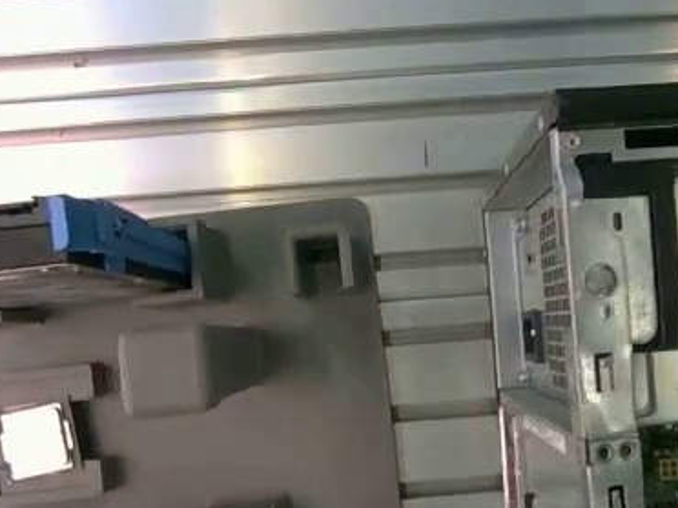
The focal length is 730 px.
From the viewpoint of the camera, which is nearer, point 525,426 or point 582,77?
point 525,426

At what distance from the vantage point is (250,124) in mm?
391

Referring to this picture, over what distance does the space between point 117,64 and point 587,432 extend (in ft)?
1.031

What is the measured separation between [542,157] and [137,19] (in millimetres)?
251

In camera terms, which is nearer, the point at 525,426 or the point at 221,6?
the point at 525,426

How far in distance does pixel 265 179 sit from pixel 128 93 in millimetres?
86

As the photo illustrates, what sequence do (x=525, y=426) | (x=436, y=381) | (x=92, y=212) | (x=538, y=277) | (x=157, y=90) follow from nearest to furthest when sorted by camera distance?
(x=92, y=212), (x=525, y=426), (x=538, y=277), (x=436, y=381), (x=157, y=90)

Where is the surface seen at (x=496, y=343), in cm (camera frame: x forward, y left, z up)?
(36.1, -8.0, -4.6)

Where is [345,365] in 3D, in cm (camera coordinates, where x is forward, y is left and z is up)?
(36.9, -0.4, -5.7)

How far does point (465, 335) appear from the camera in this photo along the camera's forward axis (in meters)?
0.372

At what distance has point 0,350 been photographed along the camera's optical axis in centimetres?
38.0

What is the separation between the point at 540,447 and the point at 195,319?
0.190 m

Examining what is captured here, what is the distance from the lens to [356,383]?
36.8cm

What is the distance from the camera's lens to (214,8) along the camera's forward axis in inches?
15.70

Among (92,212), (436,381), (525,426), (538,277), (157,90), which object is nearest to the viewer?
(92,212)

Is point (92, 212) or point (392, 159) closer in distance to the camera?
point (92, 212)

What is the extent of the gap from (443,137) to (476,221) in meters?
0.048

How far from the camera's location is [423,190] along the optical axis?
0.381 m

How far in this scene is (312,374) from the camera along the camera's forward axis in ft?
1.213

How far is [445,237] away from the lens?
0.377 meters

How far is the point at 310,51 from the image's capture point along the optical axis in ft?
1.289

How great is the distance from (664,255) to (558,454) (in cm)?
7.4

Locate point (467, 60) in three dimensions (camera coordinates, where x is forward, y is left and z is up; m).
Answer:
(0.386, -0.069, 0.103)
